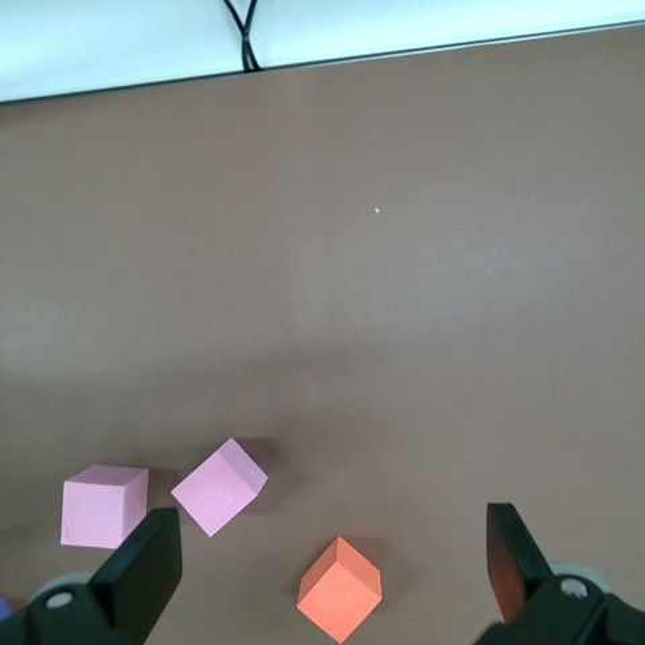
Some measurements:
What's the spacing between the jaw tips and the orange block at 339,598?
a: 20.0 centimetres
b: 40.0 centimetres
Answer: b
